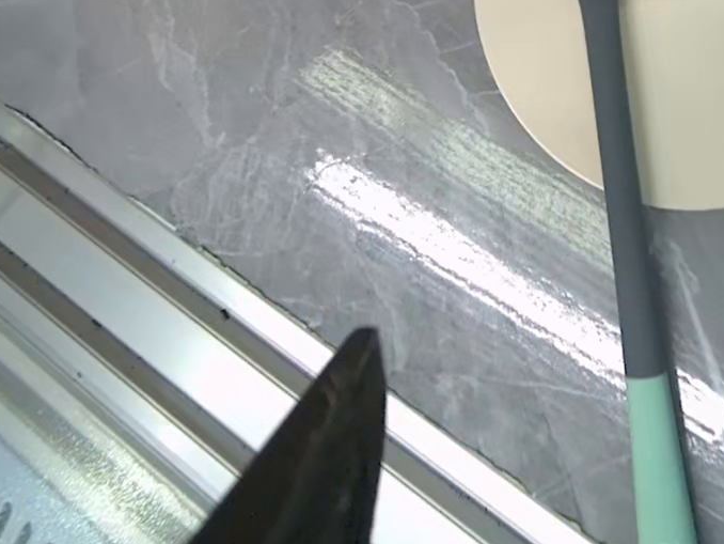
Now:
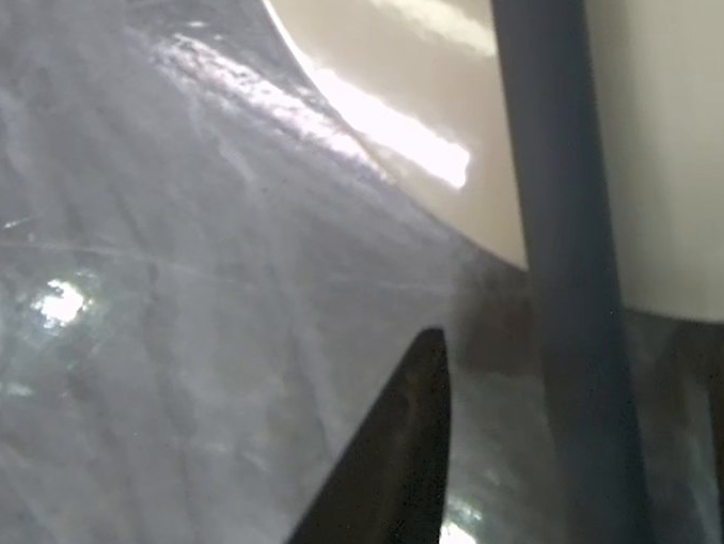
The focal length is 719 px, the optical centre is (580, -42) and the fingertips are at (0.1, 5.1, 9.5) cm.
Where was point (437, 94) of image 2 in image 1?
[574, 140]
